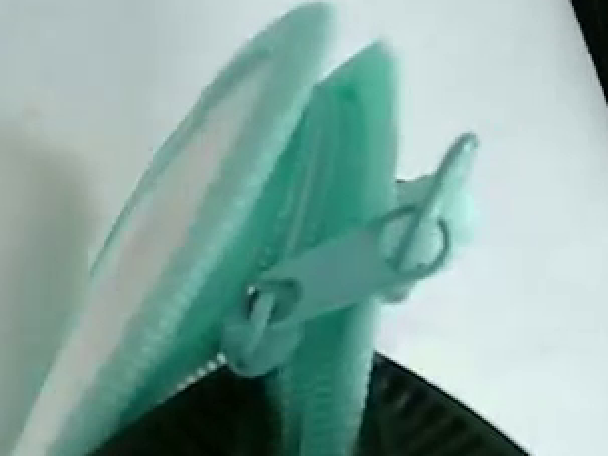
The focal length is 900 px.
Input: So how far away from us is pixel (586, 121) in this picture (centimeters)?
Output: 45.2 centimeters
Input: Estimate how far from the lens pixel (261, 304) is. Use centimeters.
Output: 12.4 centimeters
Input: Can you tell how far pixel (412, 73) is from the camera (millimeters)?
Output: 405 millimeters
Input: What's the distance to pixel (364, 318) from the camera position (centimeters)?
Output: 12.4 centimeters
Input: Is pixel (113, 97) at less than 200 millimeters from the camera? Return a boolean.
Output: False
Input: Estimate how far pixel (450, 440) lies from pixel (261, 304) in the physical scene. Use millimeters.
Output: 31 millimeters
